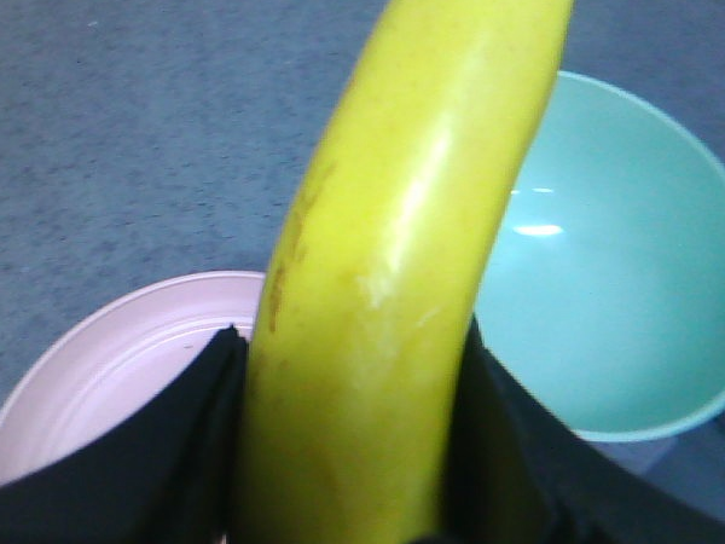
Please verify whether the lens is less than 60 cm from the spot at pixel 76,364. True or false?
True
Please verify whether the lens is less than 20 cm from the spot at pixel 1,5. True or false?
False
Please verify whether the lens is less than 30 cm from the spot at pixel 301,161. True or false?
False
Please verify whether the lens is less than 30 cm from the spot at pixel 522,242. True or false?
False
